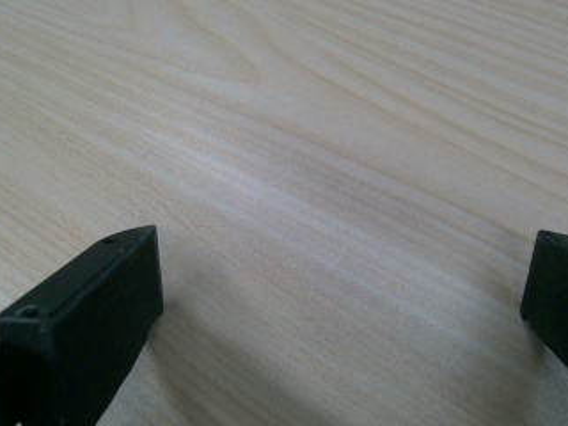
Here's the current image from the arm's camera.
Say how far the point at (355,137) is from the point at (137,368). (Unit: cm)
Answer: 8.9 cm
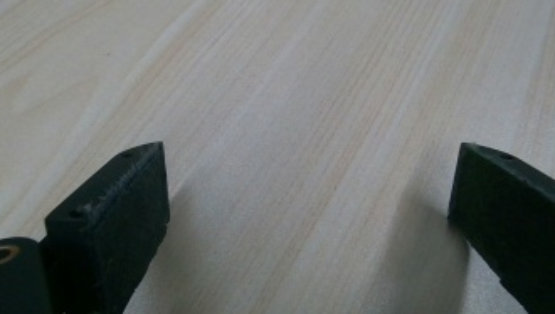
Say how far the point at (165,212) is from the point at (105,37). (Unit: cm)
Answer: 7.6 cm
